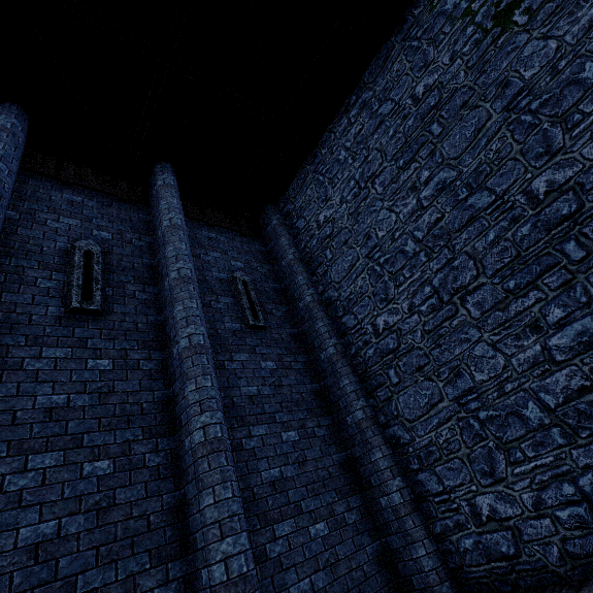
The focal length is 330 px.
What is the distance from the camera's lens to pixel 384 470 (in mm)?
6098

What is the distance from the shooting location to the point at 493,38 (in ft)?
19.4

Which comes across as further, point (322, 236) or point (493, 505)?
point (322, 236)

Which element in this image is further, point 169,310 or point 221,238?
point 221,238

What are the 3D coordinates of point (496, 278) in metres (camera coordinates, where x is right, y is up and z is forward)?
(3.22, 0.29, 5.37)

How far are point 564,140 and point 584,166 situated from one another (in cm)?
52

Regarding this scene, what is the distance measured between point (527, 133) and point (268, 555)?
7517 mm

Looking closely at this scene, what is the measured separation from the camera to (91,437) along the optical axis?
14.4ft

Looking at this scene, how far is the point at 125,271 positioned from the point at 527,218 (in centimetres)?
710

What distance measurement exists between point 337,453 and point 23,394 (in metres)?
5.30

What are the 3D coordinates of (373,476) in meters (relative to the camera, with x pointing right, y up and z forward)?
(1.44, -3.36, 6.21)

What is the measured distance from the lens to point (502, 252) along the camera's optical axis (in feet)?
17.5

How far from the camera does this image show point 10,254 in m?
5.33

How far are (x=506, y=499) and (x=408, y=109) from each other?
737 centimetres

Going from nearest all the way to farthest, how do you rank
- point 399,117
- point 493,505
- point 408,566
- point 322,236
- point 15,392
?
point 15,392, point 493,505, point 408,566, point 399,117, point 322,236

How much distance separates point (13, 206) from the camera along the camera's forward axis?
5.92 metres

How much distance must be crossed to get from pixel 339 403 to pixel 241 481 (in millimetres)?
2664

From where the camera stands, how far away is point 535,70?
532cm

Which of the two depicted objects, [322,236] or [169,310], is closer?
[169,310]

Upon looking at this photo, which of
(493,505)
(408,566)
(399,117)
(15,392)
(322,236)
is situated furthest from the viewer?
(322,236)

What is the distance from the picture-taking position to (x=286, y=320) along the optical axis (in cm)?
838

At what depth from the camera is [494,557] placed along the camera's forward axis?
16.1 feet

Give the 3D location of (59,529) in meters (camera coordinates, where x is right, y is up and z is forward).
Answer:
(-2.65, -2.60, 3.67)
